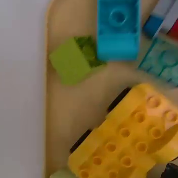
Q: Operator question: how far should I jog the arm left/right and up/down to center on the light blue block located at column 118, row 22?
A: Move the gripper 43 mm right and 61 mm up.
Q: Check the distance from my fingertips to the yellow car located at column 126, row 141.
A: The yellow car located at column 126, row 141 is 82 mm away.
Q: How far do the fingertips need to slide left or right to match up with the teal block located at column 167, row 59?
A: 79 mm right, more or less.
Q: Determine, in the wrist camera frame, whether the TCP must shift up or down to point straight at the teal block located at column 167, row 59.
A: Up from the camera's view.
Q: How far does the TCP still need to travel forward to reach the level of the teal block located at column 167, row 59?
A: The teal block located at column 167, row 59 is 82 mm ahead.
